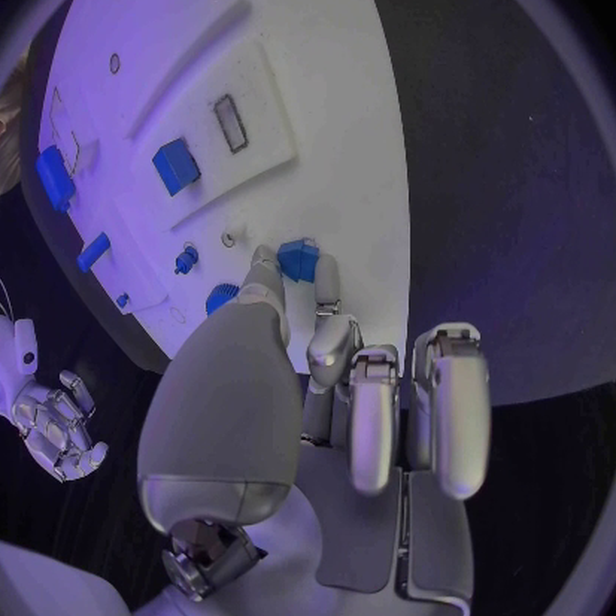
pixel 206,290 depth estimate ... 6.9 in
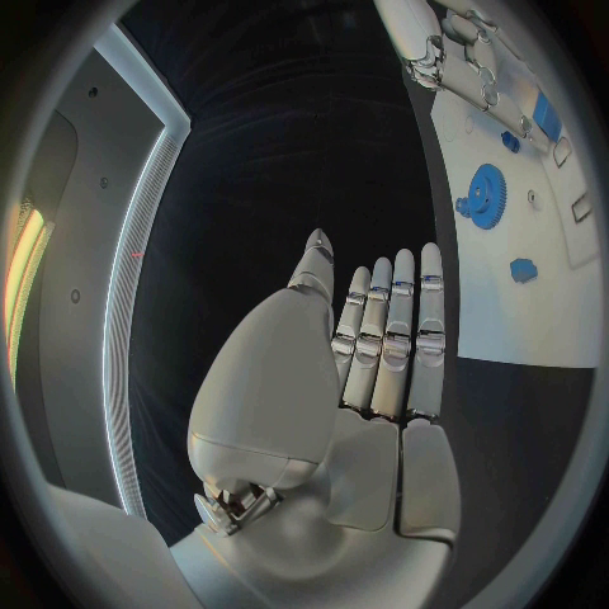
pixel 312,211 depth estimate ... 26.4 in
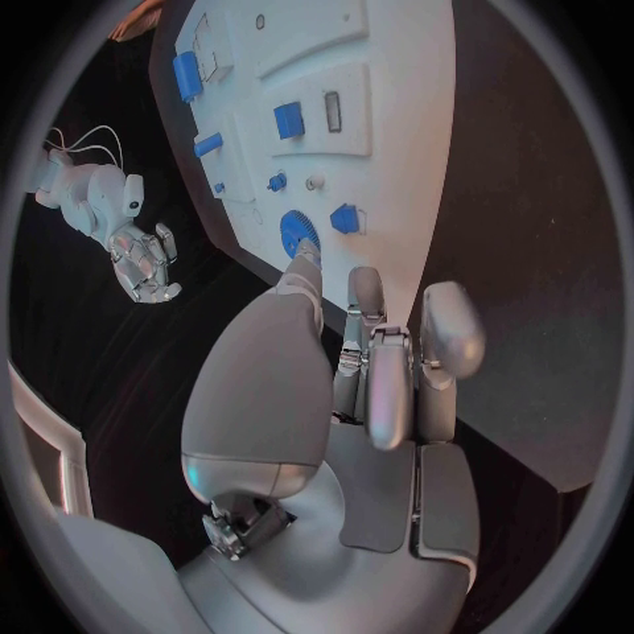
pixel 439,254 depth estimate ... 5.0 in
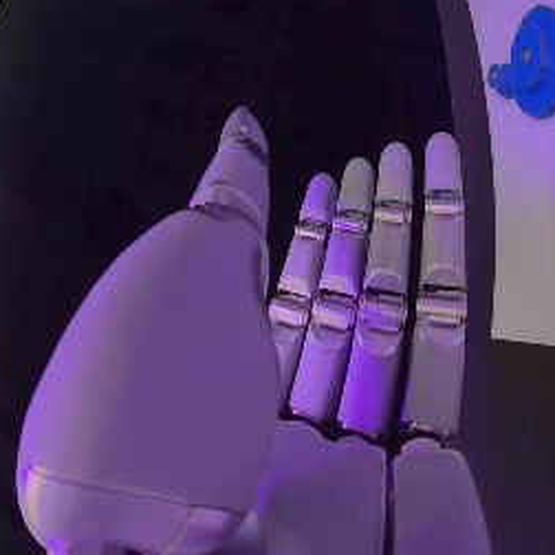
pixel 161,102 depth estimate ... 25.5 in
